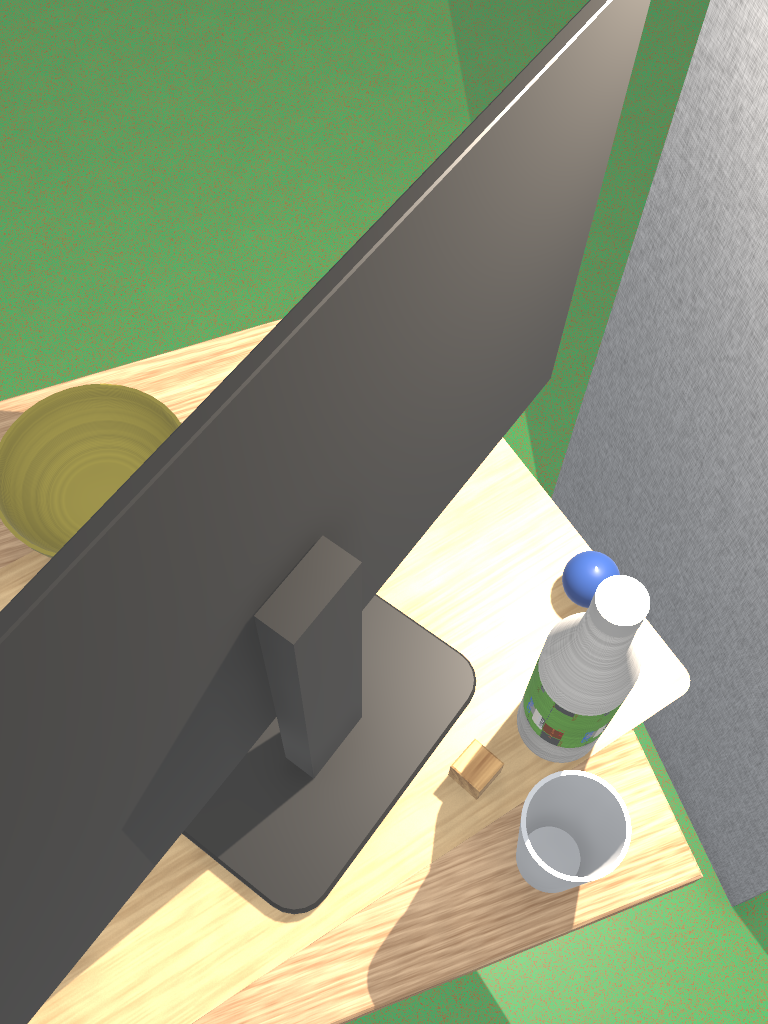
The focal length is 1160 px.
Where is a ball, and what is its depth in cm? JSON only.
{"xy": [586, 575], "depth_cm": 84.6}
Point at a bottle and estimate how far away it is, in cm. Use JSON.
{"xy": [584, 673], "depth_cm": 68.5}
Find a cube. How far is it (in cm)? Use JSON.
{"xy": [475, 769], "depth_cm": 79.6}
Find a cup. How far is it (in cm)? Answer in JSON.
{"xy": [571, 831], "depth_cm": 79.4}
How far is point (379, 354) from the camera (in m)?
0.517
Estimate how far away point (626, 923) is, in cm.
140.2
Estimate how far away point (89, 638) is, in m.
0.428
